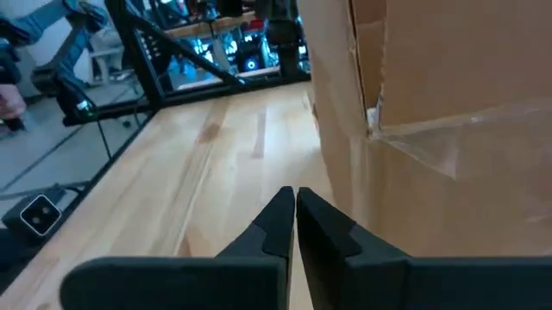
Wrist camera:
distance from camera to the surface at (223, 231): 34.3 cm
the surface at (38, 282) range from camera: 32.9 cm
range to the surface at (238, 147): 49.8 cm
